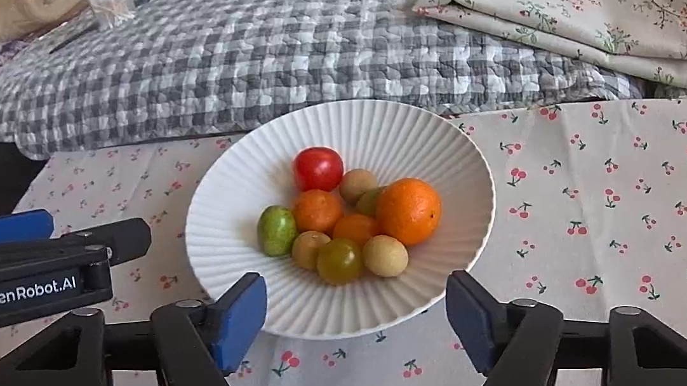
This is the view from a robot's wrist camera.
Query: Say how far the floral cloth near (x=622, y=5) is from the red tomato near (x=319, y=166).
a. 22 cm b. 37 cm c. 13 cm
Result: b
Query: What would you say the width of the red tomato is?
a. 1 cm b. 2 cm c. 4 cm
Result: c
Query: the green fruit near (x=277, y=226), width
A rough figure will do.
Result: 3 cm
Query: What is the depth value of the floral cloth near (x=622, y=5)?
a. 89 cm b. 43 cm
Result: b
